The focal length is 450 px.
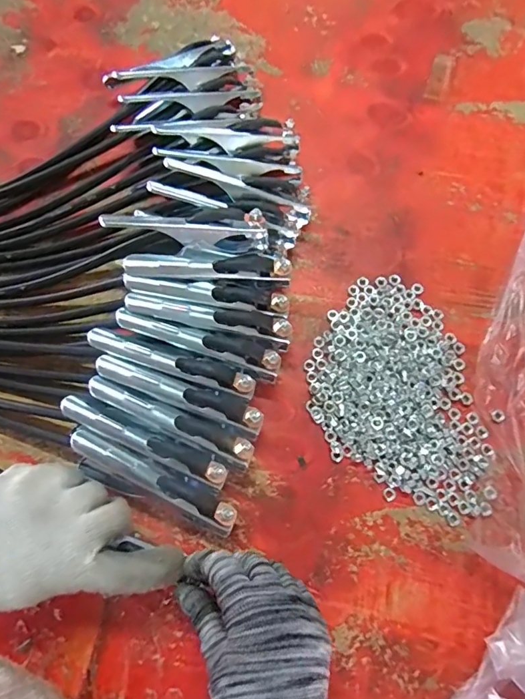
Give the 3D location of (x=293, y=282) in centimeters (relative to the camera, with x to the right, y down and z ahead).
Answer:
(2.9, -6.3, 42.7)

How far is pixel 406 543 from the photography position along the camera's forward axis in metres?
0.37

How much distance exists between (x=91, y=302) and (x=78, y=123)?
0.700 feet

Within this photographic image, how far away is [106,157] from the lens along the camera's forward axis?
0.45 m

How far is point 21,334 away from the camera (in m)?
0.40

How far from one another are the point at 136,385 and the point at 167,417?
0.117ft

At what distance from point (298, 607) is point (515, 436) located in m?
0.24

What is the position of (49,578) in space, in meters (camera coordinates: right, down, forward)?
(-0.135, 0.145, 0.278)

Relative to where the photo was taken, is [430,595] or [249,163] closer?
[430,595]

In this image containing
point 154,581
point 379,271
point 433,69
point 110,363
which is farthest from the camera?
point 433,69

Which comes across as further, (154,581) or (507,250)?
(507,250)

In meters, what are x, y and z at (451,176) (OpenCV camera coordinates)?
(0.187, -0.173, 0.458)

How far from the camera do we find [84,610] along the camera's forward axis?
0.35 m

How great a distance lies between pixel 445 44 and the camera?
19.65 inches

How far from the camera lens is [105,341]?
0.35 m

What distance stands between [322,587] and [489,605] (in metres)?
0.13

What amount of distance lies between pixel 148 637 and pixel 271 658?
0.499ft

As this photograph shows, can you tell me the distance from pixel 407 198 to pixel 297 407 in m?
0.23

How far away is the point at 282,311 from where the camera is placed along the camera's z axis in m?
0.38

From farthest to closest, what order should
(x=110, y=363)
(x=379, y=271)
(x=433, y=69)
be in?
1. (x=433, y=69)
2. (x=379, y=271)
3. (x=110, y=363)

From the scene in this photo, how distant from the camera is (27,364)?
39.1 cm

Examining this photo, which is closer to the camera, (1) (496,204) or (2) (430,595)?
(2) (430,595)

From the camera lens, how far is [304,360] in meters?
0.40
